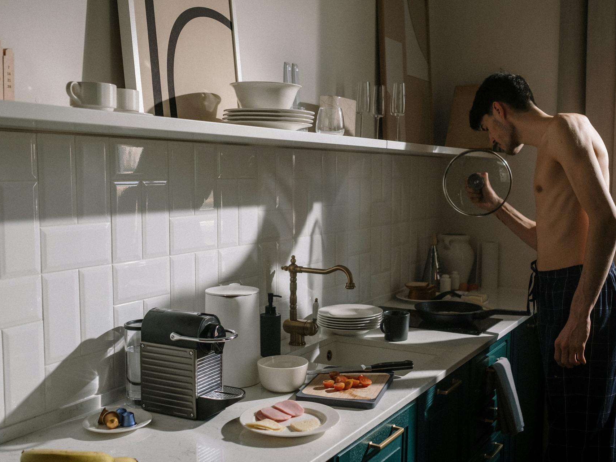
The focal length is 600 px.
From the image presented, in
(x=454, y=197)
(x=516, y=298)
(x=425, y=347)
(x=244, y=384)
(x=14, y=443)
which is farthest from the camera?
(x=516, y=298)

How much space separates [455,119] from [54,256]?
7.45 ft

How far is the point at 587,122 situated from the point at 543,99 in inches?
32.5

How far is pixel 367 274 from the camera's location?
2626 millimetres

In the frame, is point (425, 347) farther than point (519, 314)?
No

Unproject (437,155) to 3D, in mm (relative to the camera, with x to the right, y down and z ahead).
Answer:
(652, -379, 2977)

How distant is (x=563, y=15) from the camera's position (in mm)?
2853

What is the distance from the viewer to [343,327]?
2.15m

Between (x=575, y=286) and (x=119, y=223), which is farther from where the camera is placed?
(x=575, y=286)

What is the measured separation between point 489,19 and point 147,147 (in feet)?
7.40

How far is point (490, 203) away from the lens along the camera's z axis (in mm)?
2379

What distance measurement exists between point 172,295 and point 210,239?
22cm

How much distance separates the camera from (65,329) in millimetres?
1415

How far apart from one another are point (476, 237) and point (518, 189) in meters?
0.34

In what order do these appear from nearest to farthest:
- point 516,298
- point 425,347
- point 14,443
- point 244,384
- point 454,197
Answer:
point 14,443 → point 244,384 → point 425,347 → point 454,197 → point 516,298

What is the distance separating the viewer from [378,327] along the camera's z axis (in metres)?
2.28

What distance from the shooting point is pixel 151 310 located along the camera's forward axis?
1.48 m

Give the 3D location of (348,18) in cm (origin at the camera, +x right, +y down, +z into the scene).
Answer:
(17, -89, 249)

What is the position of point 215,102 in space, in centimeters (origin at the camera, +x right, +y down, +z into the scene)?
(-26, -37, 171)

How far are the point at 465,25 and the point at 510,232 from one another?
114 centimetres

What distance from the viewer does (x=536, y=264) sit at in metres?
2.41

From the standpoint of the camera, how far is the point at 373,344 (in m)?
2.12

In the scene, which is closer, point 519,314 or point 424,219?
point 519,314
